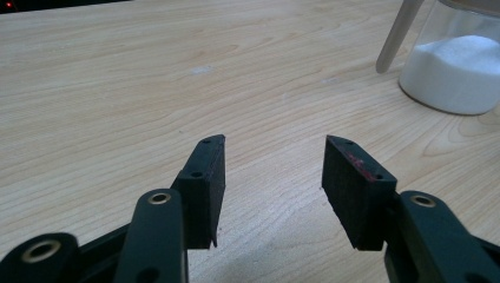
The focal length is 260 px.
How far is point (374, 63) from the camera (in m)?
0.279
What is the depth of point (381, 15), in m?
0.399
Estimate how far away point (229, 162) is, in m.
0.168
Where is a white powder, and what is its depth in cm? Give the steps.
Position in the image: (451, 76)
Opposite edges: (449, 39), (449, 111)
Size in the image = 111 - 39 = 72 px
Physical size ≈ 5.7 cm
Distance from the camera = focal length * physical size / size in the image = 260 * 5.7 / 72 = 20.6 cm
